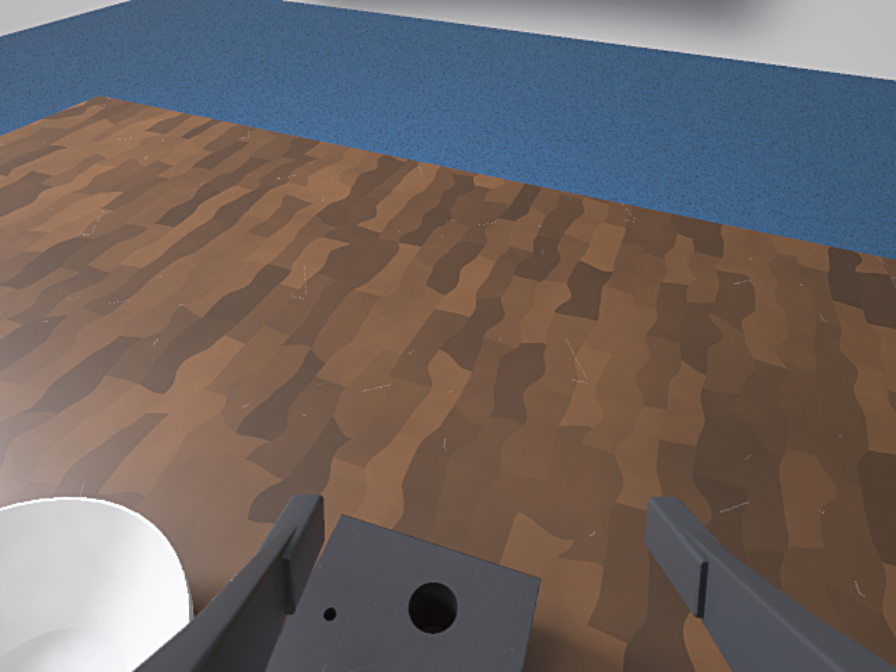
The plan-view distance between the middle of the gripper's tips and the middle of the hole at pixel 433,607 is 1.4 cm.
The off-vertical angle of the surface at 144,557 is 35°.
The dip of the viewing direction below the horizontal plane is 43°.
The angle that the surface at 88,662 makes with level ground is 0°.
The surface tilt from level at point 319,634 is 0°.
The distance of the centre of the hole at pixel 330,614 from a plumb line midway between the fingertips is 4.7 cm.
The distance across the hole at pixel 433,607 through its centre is 1.7 cm.
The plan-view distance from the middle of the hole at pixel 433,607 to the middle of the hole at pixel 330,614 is 3.4 cm.
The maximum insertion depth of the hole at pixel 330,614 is 0.6 cm.
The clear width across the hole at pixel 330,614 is 0.4 cm.
